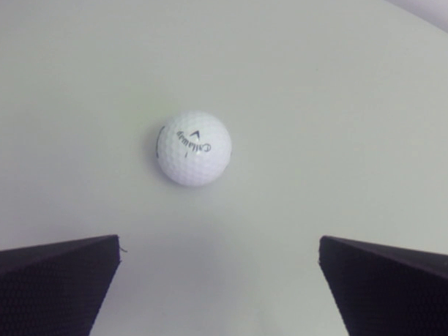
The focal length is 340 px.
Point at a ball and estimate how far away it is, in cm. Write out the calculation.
Location: (193, 148)
Endpoints: (194, 110), (194, 187)
Size in pixels = 187 - 110 = 77 px
True size ≈ 4.1 cm
Distance = focal length * true size / size in pixels = 340 * 4.1 / 77 = 18.1 cm
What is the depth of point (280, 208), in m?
0.198
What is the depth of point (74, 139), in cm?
21.8
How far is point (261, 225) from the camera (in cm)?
19.2
